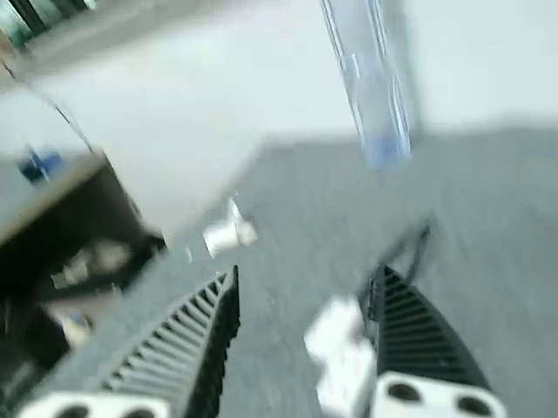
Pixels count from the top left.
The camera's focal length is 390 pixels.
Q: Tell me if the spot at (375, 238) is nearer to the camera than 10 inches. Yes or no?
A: no
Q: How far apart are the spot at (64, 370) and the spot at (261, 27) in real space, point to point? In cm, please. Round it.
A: Around 54 centimeters, point to point.
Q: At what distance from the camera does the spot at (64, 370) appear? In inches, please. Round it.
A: About 17 inches.
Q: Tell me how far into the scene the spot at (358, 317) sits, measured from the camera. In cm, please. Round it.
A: The camera is 34 centimeters from the spot at (358, 317).
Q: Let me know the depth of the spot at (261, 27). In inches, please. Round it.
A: That's 24 inches.
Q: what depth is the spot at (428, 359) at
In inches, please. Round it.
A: I'd say 3 inches.
